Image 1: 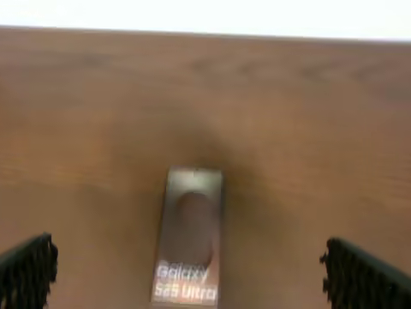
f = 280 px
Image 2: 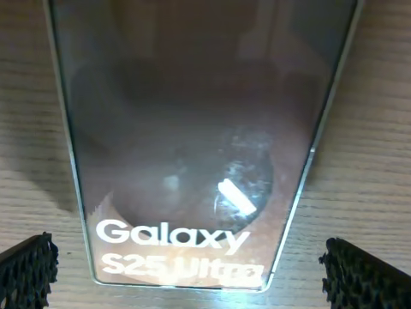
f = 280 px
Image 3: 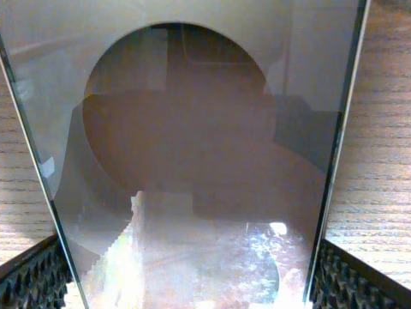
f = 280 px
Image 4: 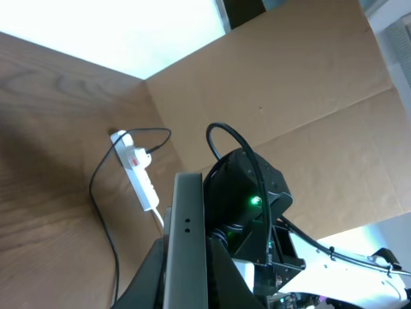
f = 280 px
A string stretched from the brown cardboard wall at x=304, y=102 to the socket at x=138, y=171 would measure 63 centimetres.
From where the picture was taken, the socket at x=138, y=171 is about 69 centimetres away.
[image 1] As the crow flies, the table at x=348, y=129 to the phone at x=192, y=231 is 29 centimetres.
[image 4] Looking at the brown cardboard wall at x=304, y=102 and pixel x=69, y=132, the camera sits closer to pixel x=69, y=132.
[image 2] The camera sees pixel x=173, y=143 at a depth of 9 centimetres.
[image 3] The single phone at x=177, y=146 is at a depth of 8 centimetres.
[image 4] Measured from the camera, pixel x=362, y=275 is 34 centimetres away.
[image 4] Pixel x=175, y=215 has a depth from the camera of 9 centimetres.
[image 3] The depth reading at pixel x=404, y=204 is 9 centimetres.
